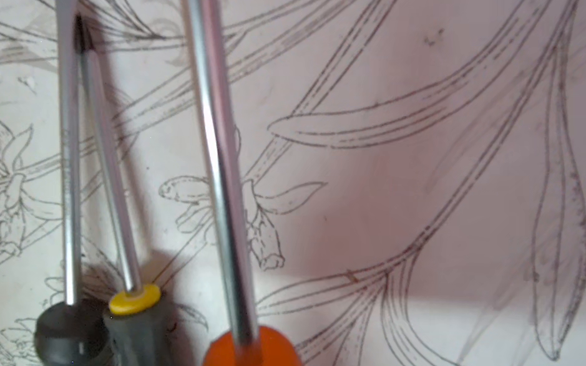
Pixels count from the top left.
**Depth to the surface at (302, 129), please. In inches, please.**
I'd say 4.4 inches.

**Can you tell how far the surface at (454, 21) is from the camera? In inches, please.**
Somewhere near 4.0 inches.

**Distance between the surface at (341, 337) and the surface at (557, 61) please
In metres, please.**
Roughly 0.087 metres in a straight line.

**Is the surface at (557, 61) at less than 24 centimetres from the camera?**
yes

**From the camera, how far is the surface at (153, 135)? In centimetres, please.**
About 11.7 centimetres from the camera.

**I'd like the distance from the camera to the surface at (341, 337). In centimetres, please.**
About 12.7 centimetres from the camera.

